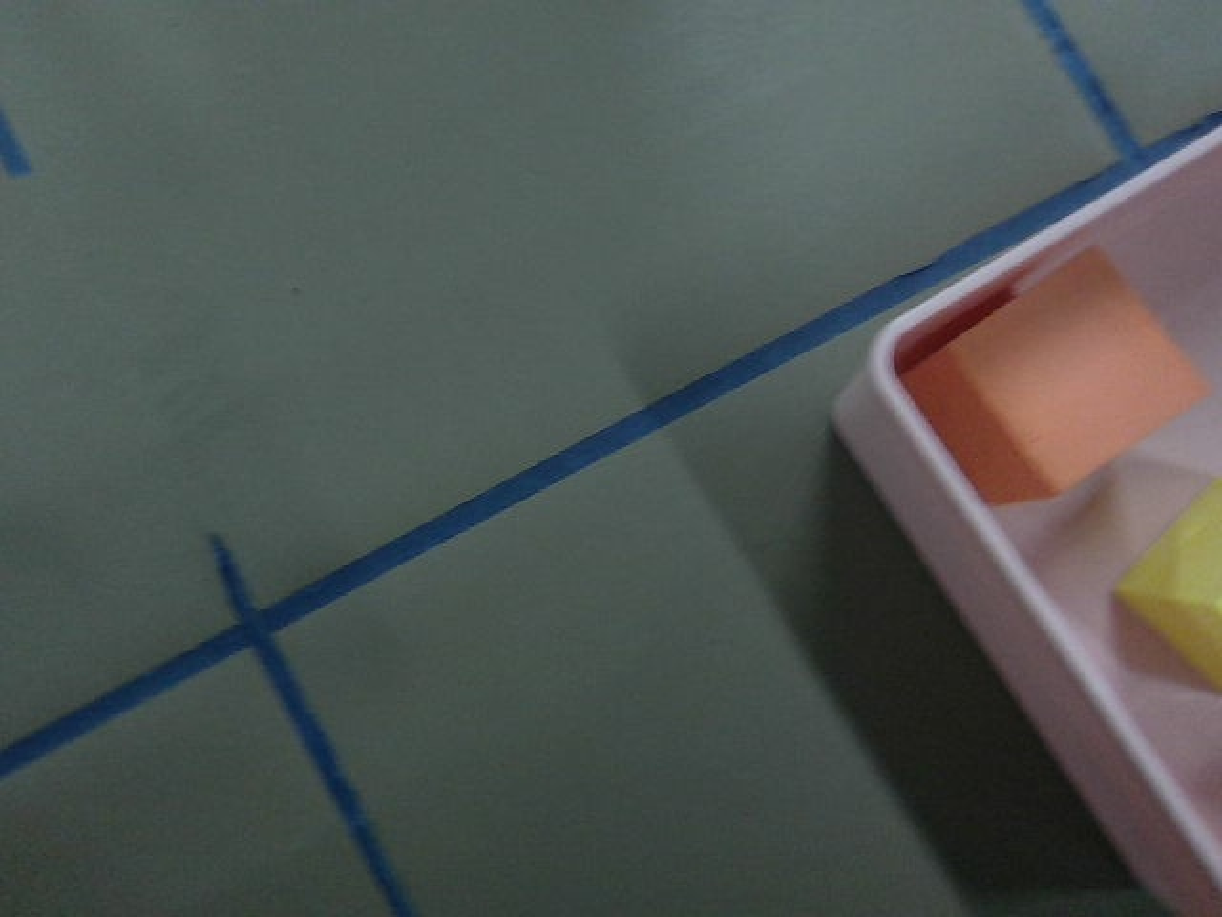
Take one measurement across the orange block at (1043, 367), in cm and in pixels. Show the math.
Physical size ~ 5.9 cm
Endpoints: (1002, 307), (1106, 460)
Apparent size = sqrt((1106 - 1002)**2 + (460 - 307)**2) = 185 px
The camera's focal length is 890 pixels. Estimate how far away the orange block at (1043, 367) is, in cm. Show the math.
Depth = focal length * physical size / apparent size = 890 * 5.9 / 185 = 28.4 cm
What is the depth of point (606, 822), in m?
0.337
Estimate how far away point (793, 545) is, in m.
0.343
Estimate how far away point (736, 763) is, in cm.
33.8
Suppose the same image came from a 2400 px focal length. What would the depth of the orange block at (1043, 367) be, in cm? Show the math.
Depth = focal length * physical size / apparent size = 2400 * 5.9 / 185 = 76.5 cm
